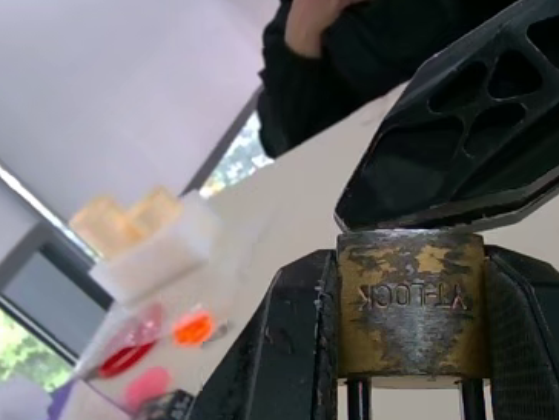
Which is more close to camera, the spot at pixel column 275, row 60 or the spot at pixel column 515, row 368?
the spot at pixel column 515, row 368
Depth of the spot at pixel column 464, row 319 from the viewer?
9.0 cm
Is the separation between the spot at pixel column 450, row 340 and the camera under 22 cm?
yes
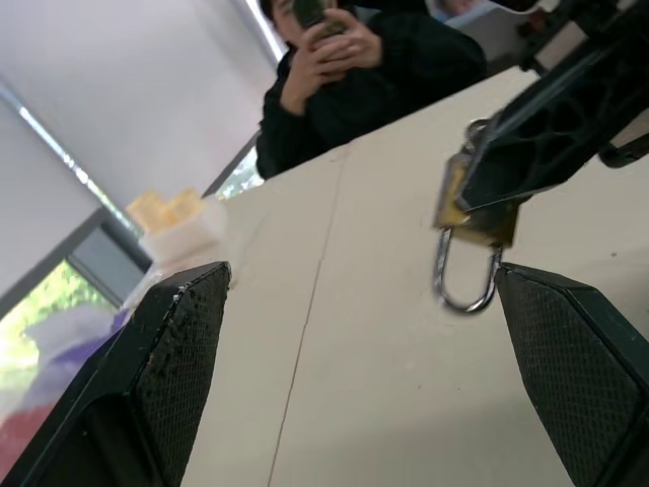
Which is more close to camera, the spot at pixel column 342, row 35 or the brass padlock at column 477, row 208?
the brass padlock at column 477, row 208
Depth of the spot at pixel column 311, row 121 from the viewer?
84.5 cm
Is the separation between the spot at pixel column 545, row 37 and the camera under 21 cm?
yes
